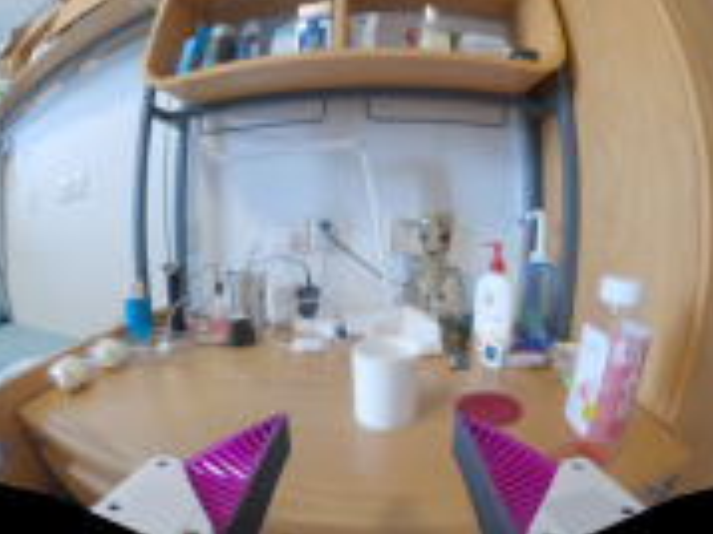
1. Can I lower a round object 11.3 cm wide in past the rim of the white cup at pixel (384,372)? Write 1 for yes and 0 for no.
0
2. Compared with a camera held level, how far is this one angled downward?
8 deg
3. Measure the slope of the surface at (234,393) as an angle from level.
0 deg
